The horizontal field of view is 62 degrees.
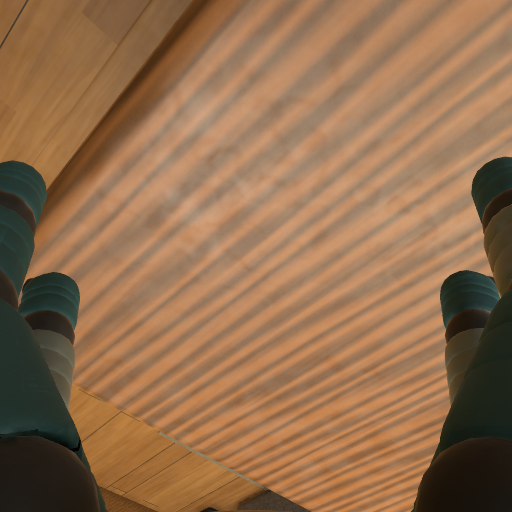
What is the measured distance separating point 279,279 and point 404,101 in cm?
24.7

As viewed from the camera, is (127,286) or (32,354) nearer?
(32,354)

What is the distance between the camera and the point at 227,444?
745 mm

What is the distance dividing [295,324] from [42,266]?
13.13 inches

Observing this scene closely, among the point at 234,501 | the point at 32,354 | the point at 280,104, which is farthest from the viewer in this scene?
the point at 234,501

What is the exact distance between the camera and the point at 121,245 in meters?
0.516

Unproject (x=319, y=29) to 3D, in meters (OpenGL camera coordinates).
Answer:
(0.057, 0.203, -0.384)

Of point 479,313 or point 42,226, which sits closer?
point 479,313

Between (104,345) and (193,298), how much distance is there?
0.526 feet

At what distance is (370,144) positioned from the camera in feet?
1.454

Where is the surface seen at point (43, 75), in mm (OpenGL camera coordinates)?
(-679, 577, -1371)

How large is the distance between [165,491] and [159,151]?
114.88 inches

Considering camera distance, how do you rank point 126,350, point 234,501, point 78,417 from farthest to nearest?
point 234,501
point 78,417
point 126,350

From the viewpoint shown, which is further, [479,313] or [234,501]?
[234,501]

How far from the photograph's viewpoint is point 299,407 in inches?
27.02

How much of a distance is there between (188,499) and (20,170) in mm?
3229

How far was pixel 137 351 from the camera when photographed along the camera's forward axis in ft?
2.026

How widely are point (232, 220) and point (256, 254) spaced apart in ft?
0.179

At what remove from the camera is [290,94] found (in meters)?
0.416

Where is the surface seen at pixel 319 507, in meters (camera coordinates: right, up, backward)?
(0.128, -0.507, -0.865)

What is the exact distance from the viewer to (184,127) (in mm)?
435

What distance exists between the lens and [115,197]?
48.0 cm

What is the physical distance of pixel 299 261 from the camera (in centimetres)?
52.7
